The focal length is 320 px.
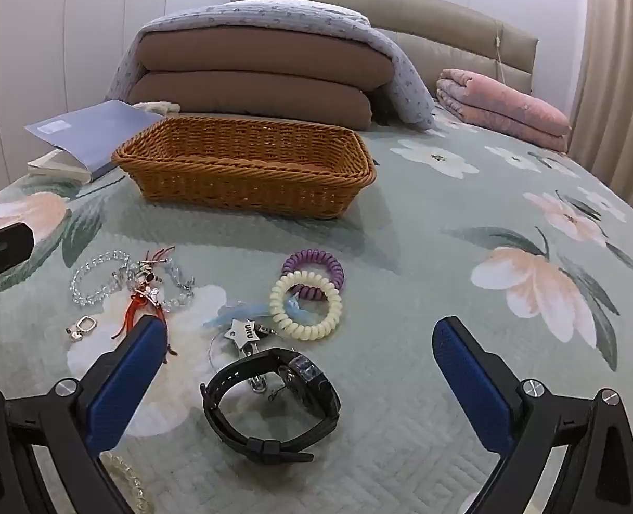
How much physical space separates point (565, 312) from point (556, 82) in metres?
2.355

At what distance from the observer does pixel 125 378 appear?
0.077 metres

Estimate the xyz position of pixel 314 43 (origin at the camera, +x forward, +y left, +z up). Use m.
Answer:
(0.624, -0.002, 0.490)

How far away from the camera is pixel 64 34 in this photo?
792 millimetres

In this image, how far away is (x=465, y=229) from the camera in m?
0.384

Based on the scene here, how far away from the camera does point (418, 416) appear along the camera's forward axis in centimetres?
18.1

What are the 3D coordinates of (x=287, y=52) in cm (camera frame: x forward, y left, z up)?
(62.6, 6.2, 46.6)

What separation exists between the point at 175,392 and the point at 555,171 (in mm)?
1151

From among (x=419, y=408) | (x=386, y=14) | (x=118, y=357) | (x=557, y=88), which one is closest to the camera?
(x=118, y=357)

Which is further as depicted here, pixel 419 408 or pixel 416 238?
pixel 416 238

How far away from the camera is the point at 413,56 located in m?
1.463

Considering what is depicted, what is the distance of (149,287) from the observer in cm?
23.2

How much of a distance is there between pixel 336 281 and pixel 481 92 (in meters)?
1.268

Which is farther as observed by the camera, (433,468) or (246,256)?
(246,256)

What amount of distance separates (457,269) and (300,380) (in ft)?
0.732

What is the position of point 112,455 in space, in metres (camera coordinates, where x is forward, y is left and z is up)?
(0.128, 0.111, -0.116)

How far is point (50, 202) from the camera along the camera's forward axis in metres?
0.304

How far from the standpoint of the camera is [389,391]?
19.5 cm

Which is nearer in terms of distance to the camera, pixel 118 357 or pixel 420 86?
pixel 118 357

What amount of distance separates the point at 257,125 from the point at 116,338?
1.161 ft

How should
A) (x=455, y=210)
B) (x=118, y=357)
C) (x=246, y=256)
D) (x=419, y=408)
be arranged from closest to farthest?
(x=118, y=357), (x=419, y=408), (x=246, y=256), (x=455, y=210)

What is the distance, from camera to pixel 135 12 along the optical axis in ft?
3.971

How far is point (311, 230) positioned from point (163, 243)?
0.495 ft
